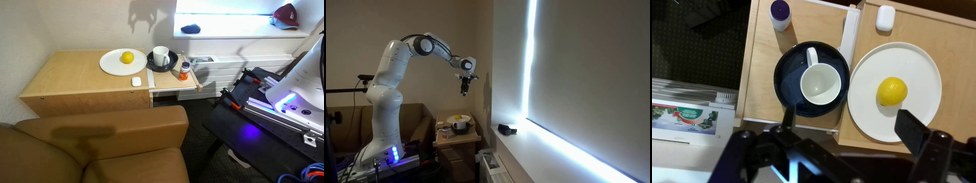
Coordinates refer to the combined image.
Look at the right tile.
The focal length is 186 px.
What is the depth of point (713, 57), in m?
1.150
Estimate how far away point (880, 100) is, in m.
0.469
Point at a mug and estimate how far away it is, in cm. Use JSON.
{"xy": [820, 83], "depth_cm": 47.4}
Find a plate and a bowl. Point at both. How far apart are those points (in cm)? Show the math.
Plate: at (920, 66), depth ~ 49.5 cm
Bowl: at (790, 81), depth ~ 49.9 cm
Offset in the image plane ~ 35.0 cm
Depth offset = 49.9 - 49.5 = 0.4 cm
Total distance = sqrt(offset in the image plane**2 + depth offset**2) = sqrt(35.0**2 + 0.4**2) = 35.0 cm
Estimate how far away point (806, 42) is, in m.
0.442
